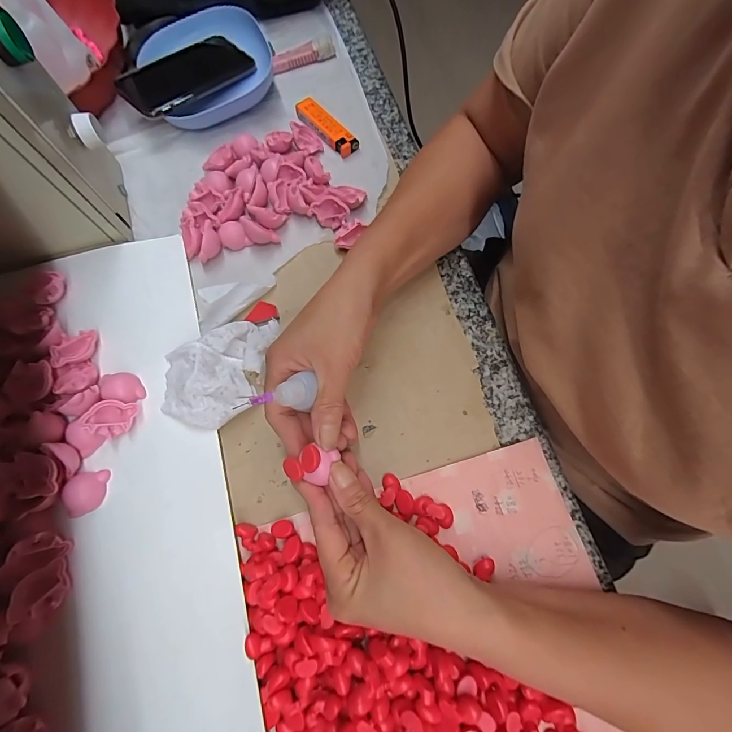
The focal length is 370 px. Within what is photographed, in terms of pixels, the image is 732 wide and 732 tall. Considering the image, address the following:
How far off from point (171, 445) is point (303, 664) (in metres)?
0.182

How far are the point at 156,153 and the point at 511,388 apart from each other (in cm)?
43.4

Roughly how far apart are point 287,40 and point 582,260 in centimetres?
44.8

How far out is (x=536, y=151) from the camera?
0.780ft

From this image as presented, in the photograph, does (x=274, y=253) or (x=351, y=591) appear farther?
(x=274, y=253)

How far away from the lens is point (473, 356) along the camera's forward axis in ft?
1.086

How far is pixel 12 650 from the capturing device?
9.49 inches

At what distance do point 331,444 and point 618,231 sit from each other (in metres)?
0.213

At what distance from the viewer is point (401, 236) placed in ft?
0.942

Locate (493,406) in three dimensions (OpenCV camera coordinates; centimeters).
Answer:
(10.8, 3.5, 31.8)

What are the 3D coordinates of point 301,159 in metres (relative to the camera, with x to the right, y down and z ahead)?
(-0.064, -0.205, 0.371)

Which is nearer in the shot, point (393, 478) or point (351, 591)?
point (351, 591)

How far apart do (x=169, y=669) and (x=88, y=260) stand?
13.52 inches

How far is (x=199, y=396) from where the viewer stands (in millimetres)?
292

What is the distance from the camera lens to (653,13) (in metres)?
0.168

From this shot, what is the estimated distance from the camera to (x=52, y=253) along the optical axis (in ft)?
1.111

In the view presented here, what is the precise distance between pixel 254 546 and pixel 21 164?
0.319 m

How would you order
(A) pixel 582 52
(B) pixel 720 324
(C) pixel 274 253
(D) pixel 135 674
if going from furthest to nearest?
1. (C) pixel 274 253
2. (D) pixel 135 674
3. (A) pixel 582 52
4. (B) pixel 720 324

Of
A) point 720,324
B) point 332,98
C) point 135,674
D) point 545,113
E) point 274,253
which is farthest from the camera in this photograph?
point 332,98

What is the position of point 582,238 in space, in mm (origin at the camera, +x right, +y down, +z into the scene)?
(129, -76, 222)

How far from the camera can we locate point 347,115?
40.8 centimetres

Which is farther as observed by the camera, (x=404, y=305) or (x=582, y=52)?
(x=404, y=305)

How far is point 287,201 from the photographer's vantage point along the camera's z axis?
36.4 cm
